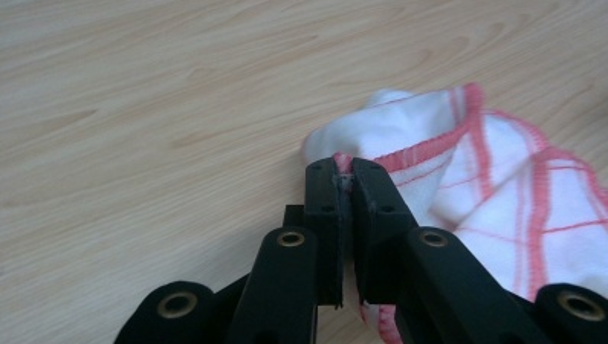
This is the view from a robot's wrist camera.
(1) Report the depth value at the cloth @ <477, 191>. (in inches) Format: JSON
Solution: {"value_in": 6.8}
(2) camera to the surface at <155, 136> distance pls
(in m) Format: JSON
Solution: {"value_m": 0.212}
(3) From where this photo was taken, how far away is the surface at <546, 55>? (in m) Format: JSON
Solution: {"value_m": 0.278}
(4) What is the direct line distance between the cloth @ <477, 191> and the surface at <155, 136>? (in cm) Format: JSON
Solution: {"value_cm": 19.3}
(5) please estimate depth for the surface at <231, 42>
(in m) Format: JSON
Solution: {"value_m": 0.271}
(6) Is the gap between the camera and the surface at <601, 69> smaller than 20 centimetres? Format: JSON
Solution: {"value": false}
